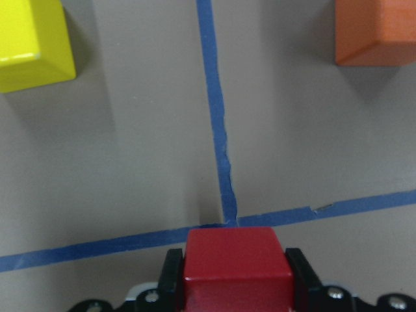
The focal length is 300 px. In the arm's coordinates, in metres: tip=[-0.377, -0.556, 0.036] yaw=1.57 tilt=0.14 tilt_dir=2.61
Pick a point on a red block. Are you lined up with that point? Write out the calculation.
Red block: at (235, 266)
Going straight down, the gripper lands at: (233, 265)
Gap right in the picture ≈ -0.002 m
Gap up in the picture ≈ 0.007 m
Picture right, in the arm's axes = (cos(yaw), sin(yaw)) = (cos(1.57), sin(1.57)) = (0.001, 1.000)
Picture up, in the arm's axes = (-sin(yaw), cos(yaw)) = (-1.000, 0.001)
Move = gap right × picture right + gap up × picture up = -0.002 × (0.001, 1.000) + 0.007 × (-1.000, 0.001) = (-0.007, -0.002) m
New position = tip + move = (-0.377, -0.556) + (-0.007, -0.002) = (-0.384, -0.558) m
Length of the move = √((-0.007)² + (-0.002)²) = 0.007 m
Lined up (within 0.02 m)? 0.007 < 0.02, so yes
